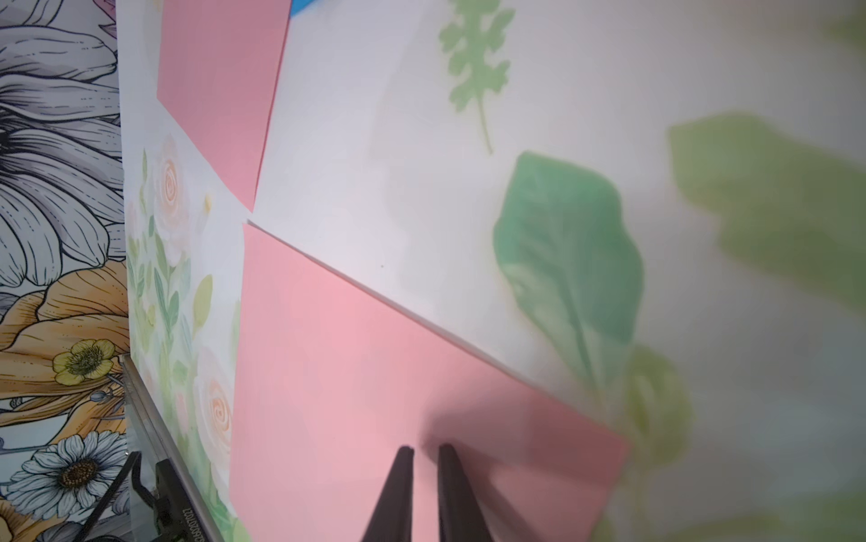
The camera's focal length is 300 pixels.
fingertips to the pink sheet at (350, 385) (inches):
1.7
